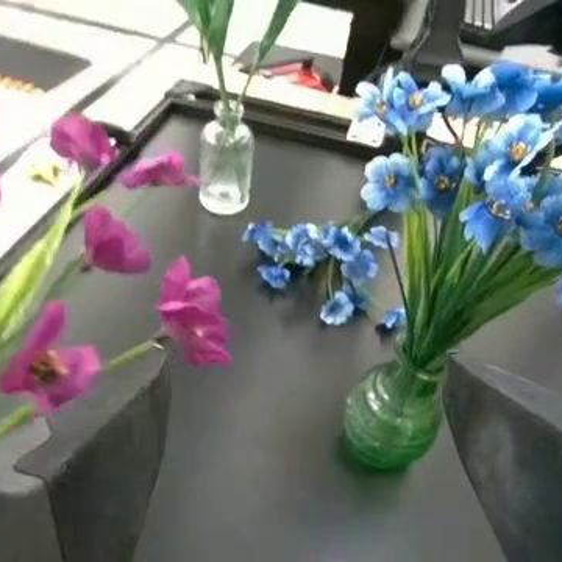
Relative to where the gripper currently aims, the magenta blossom at [114, 247] lies 6.2 cm left and 0.8 cm up.
In camera coordinates, the magenta blossom at [114, 247] has a depth of 17.7 cm.
